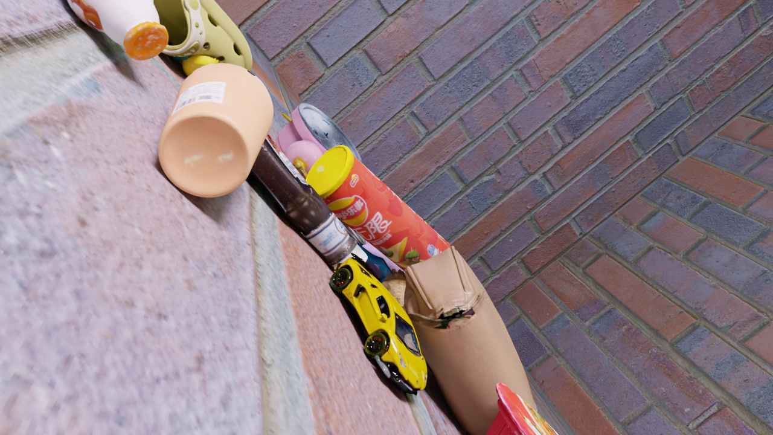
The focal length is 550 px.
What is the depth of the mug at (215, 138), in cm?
40.6
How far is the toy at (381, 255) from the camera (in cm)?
80.7
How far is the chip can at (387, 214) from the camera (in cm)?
68.6
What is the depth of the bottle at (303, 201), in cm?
57.3
